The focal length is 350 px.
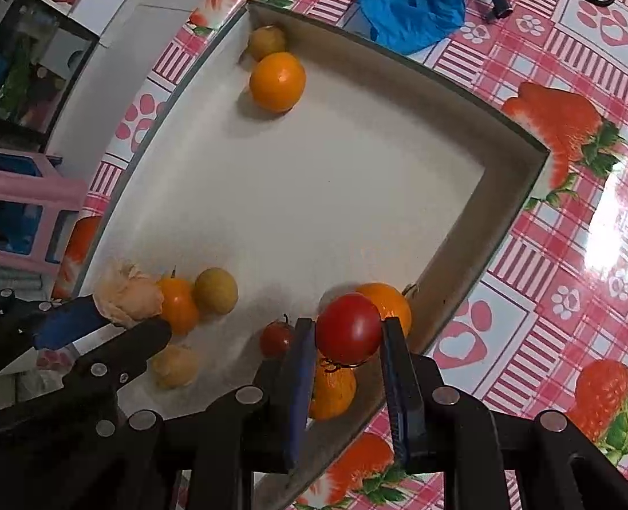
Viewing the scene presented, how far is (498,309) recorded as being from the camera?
0.556 ft

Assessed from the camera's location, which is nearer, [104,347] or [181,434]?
[181,434]

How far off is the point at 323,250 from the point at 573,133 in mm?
166

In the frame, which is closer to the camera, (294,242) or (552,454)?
(552,454)

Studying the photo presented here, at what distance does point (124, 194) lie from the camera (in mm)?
215

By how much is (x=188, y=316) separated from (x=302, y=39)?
0.612ft

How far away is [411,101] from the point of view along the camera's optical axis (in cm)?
18.2

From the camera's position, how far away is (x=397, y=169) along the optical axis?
0.187m

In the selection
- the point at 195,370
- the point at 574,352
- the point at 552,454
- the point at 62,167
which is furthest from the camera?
the point at 62,167

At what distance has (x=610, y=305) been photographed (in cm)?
14.7

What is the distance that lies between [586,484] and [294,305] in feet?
0.560

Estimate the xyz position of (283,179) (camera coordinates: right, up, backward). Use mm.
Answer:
(-18, 45, -207)

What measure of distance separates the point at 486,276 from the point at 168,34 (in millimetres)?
1251

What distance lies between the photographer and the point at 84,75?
1070 mm

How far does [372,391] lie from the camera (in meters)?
0.174

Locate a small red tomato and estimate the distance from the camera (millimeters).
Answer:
[276,337], 184 millimeters

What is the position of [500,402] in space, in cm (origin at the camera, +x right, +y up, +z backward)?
(10.2, -8.4, -16.6)

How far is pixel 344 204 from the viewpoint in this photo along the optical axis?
195 millimetres
